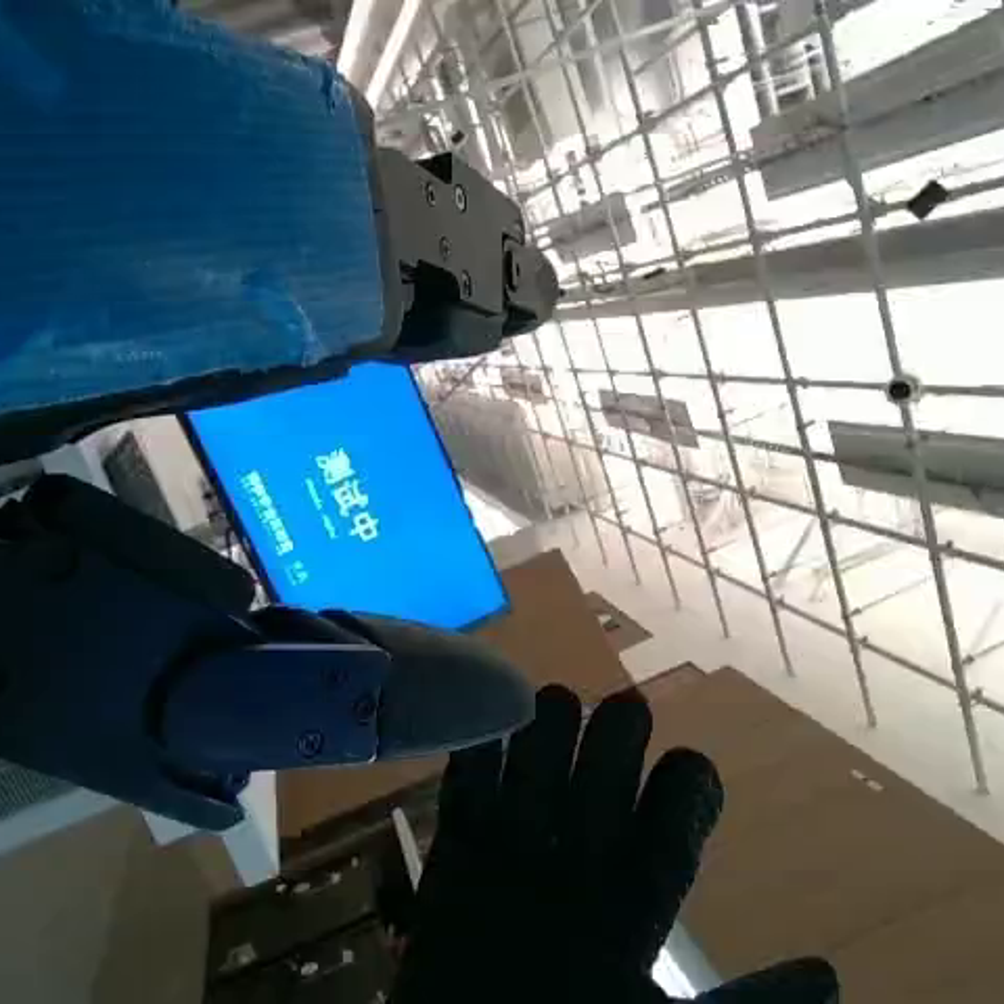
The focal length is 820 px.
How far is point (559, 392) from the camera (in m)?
5.409
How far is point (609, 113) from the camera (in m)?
3.920
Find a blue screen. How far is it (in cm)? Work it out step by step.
Pixel: (350, 505)
Edges: (247, 553), (451, 467)
Size in the image = √((451 - 247)² + (553 - 467)²) = 221 px
Real size ≈ 33.5 cm
Depth = focal length · real size / size in the image = 820 · 33.5 / 221 = 124.3 cm
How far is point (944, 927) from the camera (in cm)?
209.4
